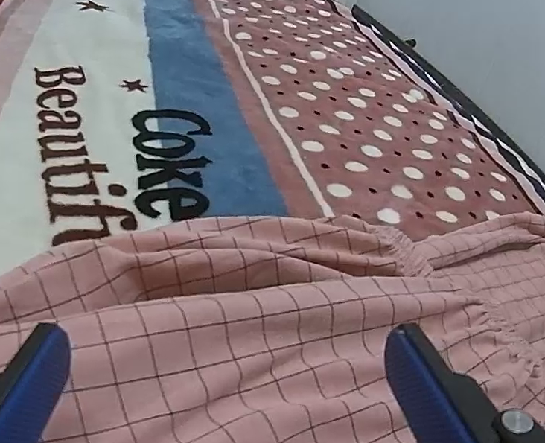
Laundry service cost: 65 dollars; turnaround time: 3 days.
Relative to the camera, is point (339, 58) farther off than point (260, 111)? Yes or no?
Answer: yes
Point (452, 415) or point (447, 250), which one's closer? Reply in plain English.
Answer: Between point (452, 415) and point (447, 250), the nearer to the camera turns out to be point (452, 415).
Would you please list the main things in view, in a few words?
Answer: Printed blanket, pink checked garment, gripper fingers, pale wall
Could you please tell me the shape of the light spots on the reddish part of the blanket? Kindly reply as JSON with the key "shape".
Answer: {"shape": "round"}
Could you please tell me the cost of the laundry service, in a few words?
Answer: 65 dollars
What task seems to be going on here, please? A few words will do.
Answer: Handling or folding a garment
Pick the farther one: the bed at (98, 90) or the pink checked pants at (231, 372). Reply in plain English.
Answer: When the bed at (98, 90) and the pink checked pants at (231, 372) are compared by camera distance, the farther is the bed.
